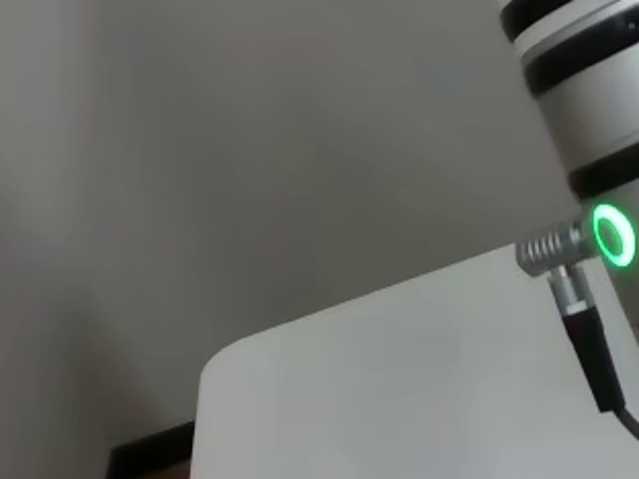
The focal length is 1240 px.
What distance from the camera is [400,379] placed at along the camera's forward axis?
664 mm

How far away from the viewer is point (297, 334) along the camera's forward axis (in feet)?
2.451

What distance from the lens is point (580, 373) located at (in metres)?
0.608

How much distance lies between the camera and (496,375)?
0.633 metres

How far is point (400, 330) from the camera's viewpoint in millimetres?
707

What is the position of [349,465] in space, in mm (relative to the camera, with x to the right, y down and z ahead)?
(15, 113, 617)

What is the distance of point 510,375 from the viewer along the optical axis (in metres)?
0.629

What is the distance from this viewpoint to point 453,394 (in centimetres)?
63.4

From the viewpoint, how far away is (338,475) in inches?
24.10

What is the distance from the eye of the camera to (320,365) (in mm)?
708
